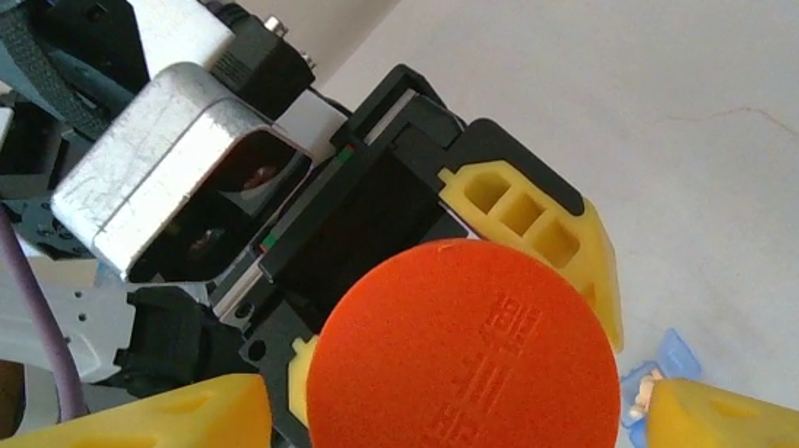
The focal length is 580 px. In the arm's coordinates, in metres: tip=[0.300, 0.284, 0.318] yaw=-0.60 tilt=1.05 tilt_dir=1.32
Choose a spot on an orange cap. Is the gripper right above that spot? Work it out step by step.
Orange cap: at (463, 403)
Spot straight below the gripper: (458, 403)
Error right in the picture ≈ 0.006 m
Error up in the picture ≈ -0.001 m
Picture right, in the arm's axes = (cos(yaw), sin(yaw)) = (cos(-0.60), sin(-0.60)) = (0.825, -0.565)
Picture up, in the arm's axes = (-sin(yaw), cos(yaw)) = (0.565, 0.825)
Move = error right × picture right + error up × picture up = 0.006 × (0.825, -0.565) + (-0.001) × (0.565, 0.825) = (0.004, -0.004) m
Target = tip + move = (0.300, 0.284) + (0.004, -0.004) = (0.304, 0.280) m
Length of the move = √(0.004² + (-0.004)²) = 0.006 m
Lined up (within 0.02 m)? 0.006 < 0.02, so yes
